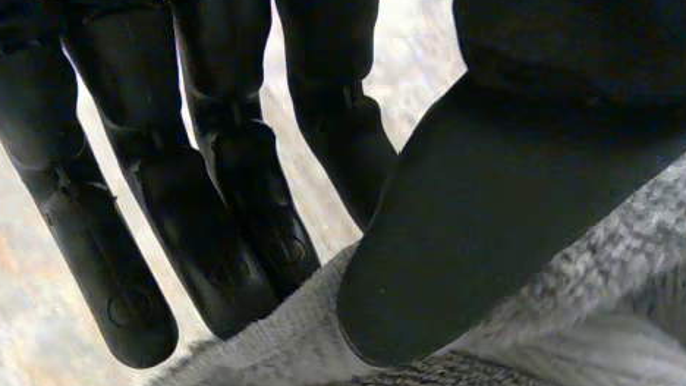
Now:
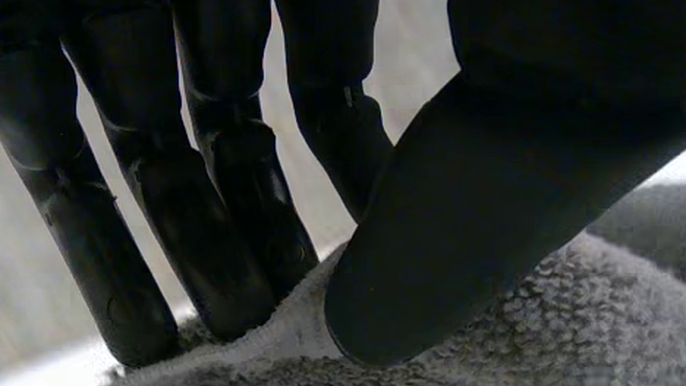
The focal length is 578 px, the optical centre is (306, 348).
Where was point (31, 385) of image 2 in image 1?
out of view
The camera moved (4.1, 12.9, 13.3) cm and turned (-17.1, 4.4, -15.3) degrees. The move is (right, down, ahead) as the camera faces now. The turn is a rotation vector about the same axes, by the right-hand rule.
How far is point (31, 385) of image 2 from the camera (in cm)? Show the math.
In image 1: out of view, so can't triangulate
Estimated depth ≈ 57.3 cm
